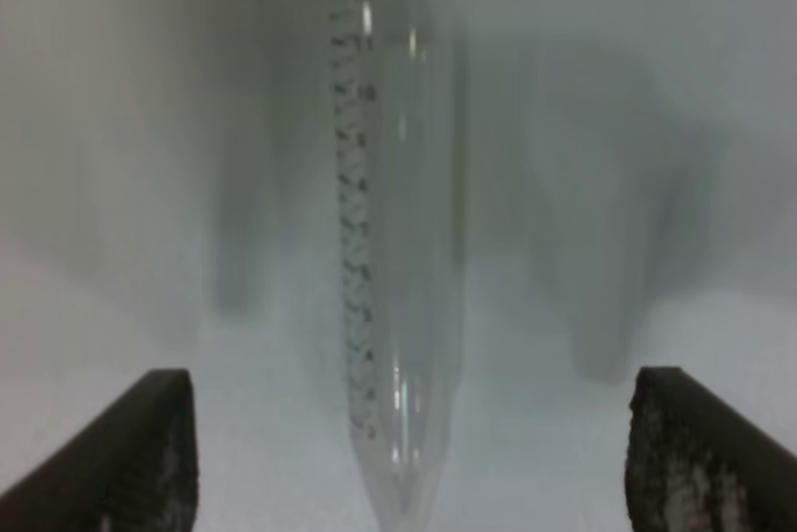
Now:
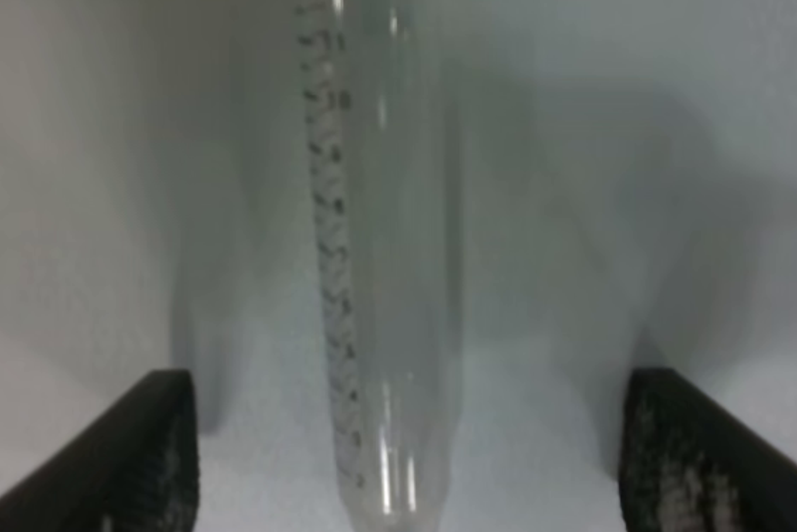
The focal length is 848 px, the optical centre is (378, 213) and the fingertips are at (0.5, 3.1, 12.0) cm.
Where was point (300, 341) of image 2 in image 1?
[317, 290]
